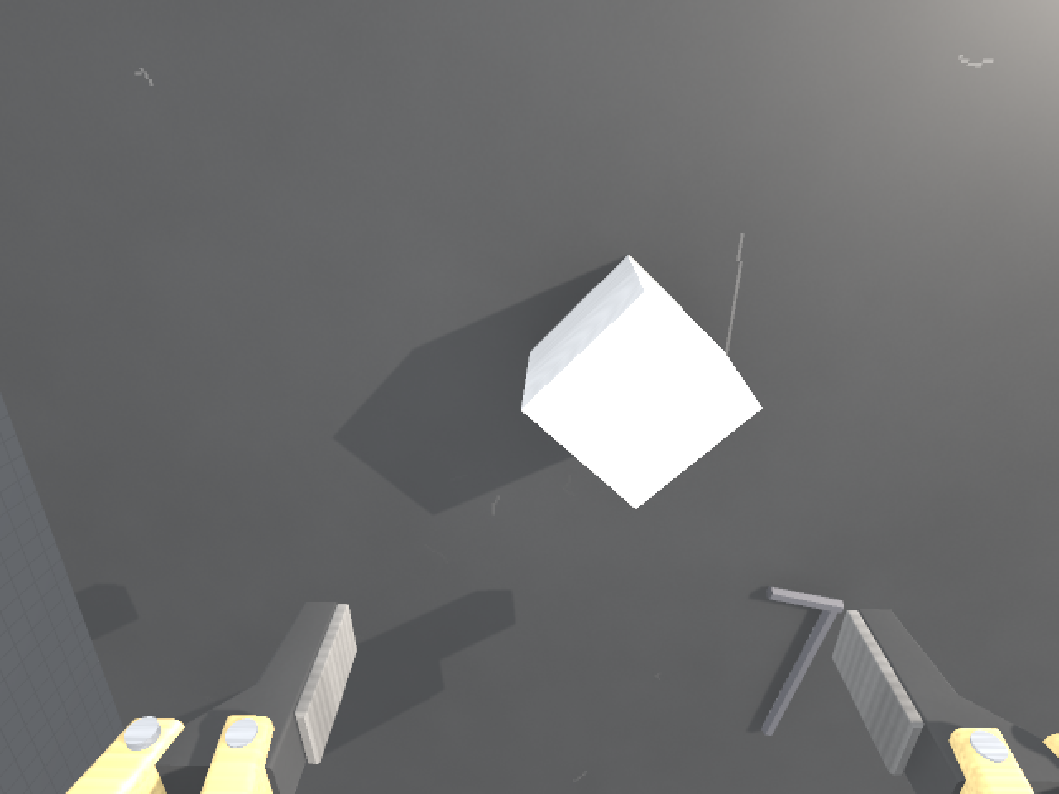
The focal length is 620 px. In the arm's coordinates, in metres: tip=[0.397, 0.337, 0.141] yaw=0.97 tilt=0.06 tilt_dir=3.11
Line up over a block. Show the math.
Block: at (634, 386)
Where the gripper would land: (585, 486)
Offset right in the picture ≈ 0.007 m
Offset up in the picture ≈ 0.044 m
Picture right, in the arm's axes = (cos(yaw), sin(yaw)) = (cos(0.97), sin(0.97)) = (0.565, 0.825)
Picture up, in the arm's axes = (-sin(yaw), cos(yaw)) = (-0.825, 0.565)
Move = offset right × picture right + offset up × picture up = 0.007 × (0.565, 0.825) + 0.044 × (-0.825, 0.565) = (-0.032, 0.031) m
New position = tip + move = (0.397, 0.337) + (-0.032, 0.031) = (0.365, 0.368) m
Length of the move = √((-0.032)² + 0.031²) = 0.045 m
Lined up before moving (within 0.02 m)? 0.045 ≥ 0.02, so no
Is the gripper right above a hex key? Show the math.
Hex key: at (808, 649)
Where the gripper would land: (585, 486)
Offset right in the picture ≈ 0.068 m
Offset up in the picture ≈ -0.053 m
Picture right, in the arm's axes = (cos(yaw), sin(yaw)) = (cos(0.97), sin(0.97)) = (0.565, 0.825)
Picture up, in the arm's axes = (-sin(yaw), cos(yaw)) = (-0.825, 0.565)
Move = offset right × picture right + offset up × picture up = 0.068 × (0.565, 0.825) + (-0.053) × (-0.825, 0.565) = (0.082, 0.026) m
New position = tip + move = (0.397, 0.337) + (0.082, 0.026) = (0.479, 0.363) m
Length of the move = √(0.082² + 0.026²) = 0.086 m
Lined up (within 0.02 m)? 0.086 ≥ 0.02, so no
